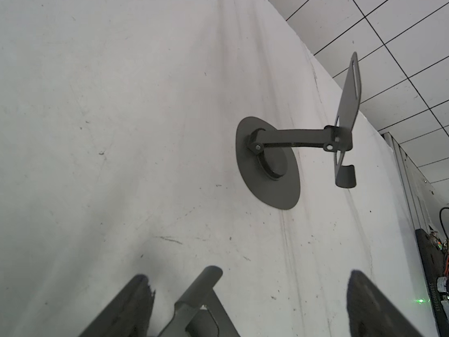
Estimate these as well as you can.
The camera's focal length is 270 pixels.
Query: Need to know: does aligning with the opened stand at (273, 163) require a leftward move of the jaws? (yes/no)
Result: no
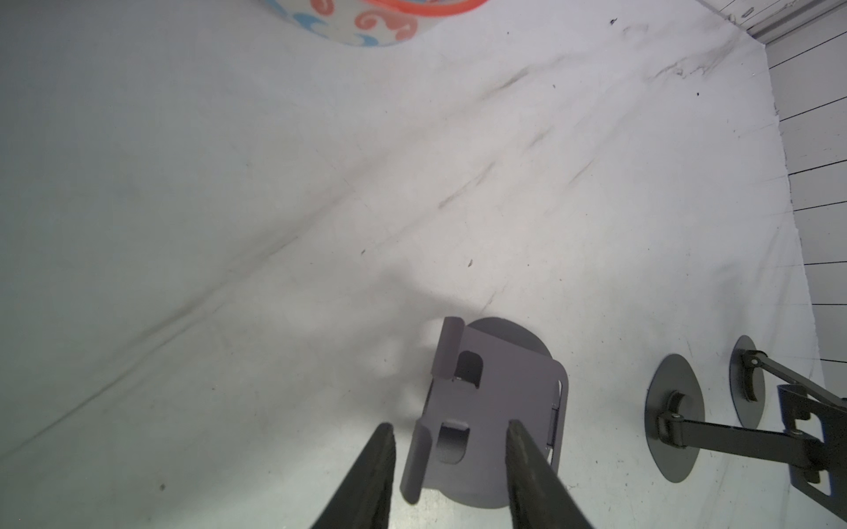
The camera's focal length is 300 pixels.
Query: Need to know: does aligning with the black stand at (674, 416) require a leftward move of the jaws? (yes/no)
Result: no
